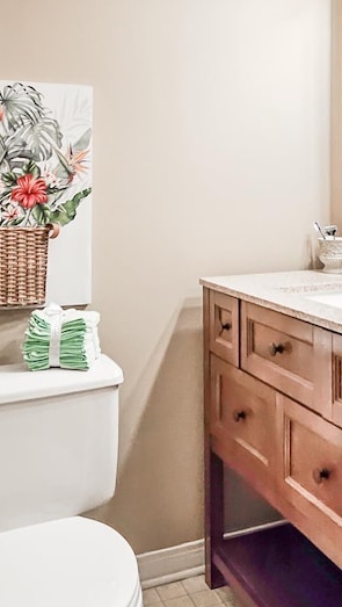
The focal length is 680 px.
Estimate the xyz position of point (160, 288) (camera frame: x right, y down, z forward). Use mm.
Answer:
(-29, -56, 2207)

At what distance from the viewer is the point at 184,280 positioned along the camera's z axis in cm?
223

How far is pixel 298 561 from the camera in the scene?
2228 millimetres

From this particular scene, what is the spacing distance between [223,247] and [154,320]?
33 cm

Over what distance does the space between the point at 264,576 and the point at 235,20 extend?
1.74 metres

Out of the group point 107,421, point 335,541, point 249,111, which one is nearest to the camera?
point 335,541

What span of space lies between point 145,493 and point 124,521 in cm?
10

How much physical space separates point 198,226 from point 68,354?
0.62 m

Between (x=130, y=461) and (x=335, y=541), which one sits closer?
(x=335, y=541)

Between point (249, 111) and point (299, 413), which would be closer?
point (299, 413)

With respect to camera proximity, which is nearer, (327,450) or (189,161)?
(327,450)

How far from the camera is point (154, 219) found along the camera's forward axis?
216 centimetres

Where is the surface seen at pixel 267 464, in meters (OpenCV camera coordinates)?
(0.26, 0.41, 1.87)

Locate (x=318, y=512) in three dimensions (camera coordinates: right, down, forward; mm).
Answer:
(342, 467, 1623)

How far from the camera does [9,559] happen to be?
5.33 feet

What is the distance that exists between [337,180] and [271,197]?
26 cm

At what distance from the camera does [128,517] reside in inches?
90.2

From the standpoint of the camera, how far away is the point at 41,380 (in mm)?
1823

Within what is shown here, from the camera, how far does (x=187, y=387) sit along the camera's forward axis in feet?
7.54

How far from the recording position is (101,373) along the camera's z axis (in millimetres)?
1857

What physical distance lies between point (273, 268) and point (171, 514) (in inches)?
33.8

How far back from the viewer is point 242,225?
2.27 metres

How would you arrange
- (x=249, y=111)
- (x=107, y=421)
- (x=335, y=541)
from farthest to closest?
1. (x=249, y=111)
2. (x=107, y=421)
3. (x=335, y=541)
